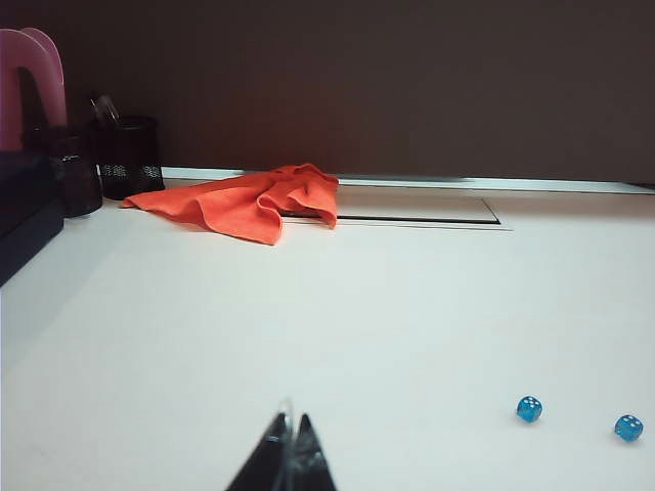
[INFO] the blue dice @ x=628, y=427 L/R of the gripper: right
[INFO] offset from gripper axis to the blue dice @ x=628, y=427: 19 centimeters right, 16 centimeters down
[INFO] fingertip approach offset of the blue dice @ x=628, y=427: 14 centimeters
